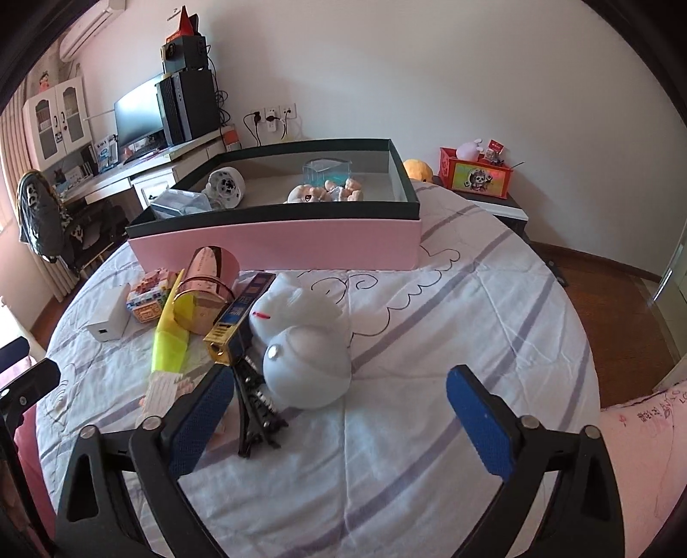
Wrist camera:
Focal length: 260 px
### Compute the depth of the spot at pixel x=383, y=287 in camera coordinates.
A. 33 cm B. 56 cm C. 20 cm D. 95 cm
C. 20 cm

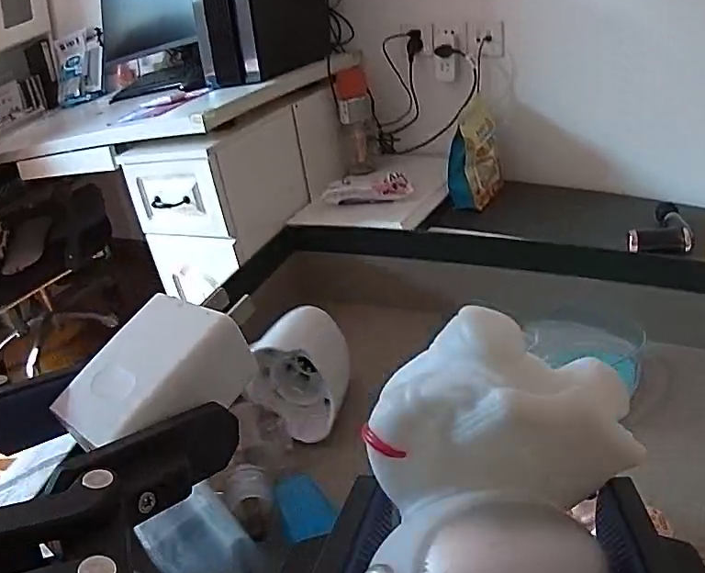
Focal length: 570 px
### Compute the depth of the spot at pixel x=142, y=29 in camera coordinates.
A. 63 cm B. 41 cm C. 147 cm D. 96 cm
C. 147 cm

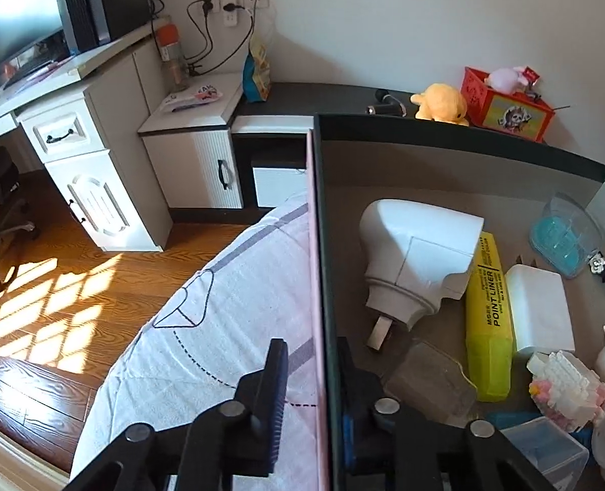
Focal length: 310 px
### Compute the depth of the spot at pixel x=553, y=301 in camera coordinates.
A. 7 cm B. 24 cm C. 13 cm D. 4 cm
C. 13 cm

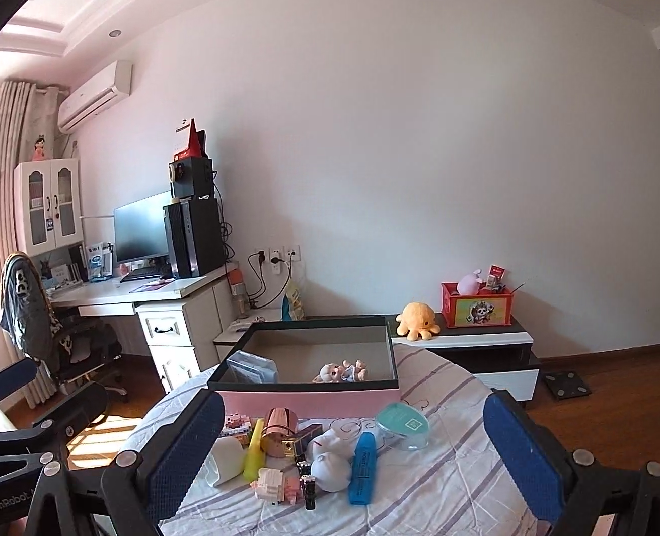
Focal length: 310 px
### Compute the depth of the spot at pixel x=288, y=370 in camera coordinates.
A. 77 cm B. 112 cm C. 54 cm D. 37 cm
C. 54 cm

